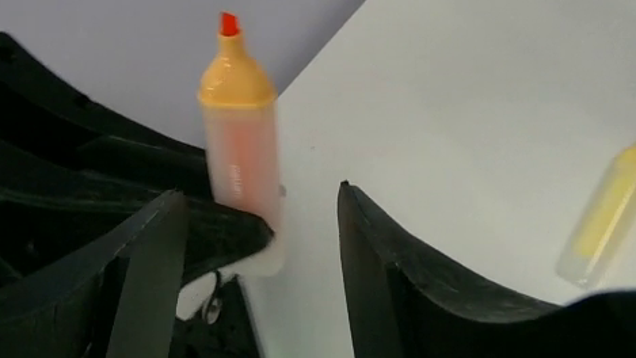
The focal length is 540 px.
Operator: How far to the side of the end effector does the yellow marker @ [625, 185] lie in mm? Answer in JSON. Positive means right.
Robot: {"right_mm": 207}
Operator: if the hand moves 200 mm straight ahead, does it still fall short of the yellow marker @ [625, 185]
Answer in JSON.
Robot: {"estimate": false}
